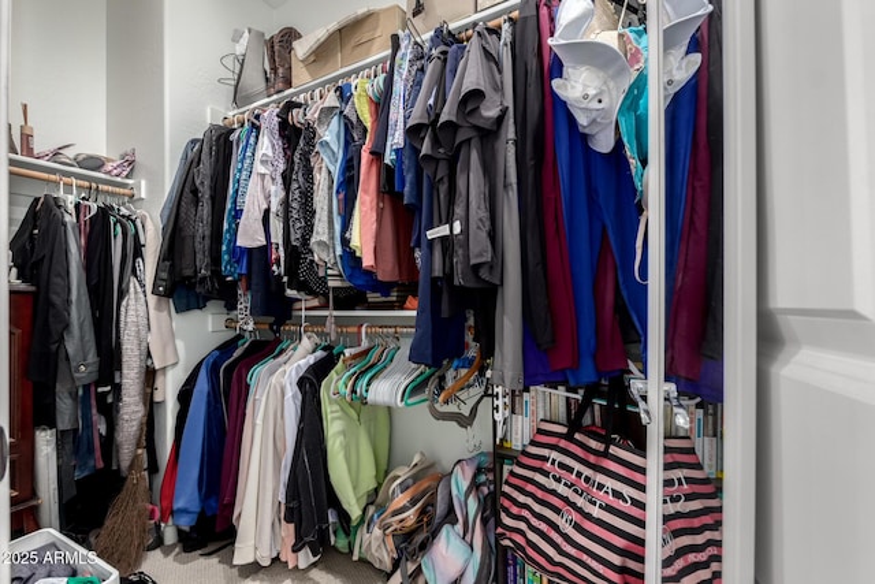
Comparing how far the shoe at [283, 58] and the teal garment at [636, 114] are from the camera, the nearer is the teal garment.
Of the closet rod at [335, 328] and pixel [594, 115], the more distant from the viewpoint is the closet rod at [335, 328].
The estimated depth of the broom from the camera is 2.11m.
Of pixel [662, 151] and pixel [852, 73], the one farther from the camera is pixel [662, 151].
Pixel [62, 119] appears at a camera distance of 2.48m.
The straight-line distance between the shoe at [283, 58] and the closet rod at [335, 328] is 1.32m.
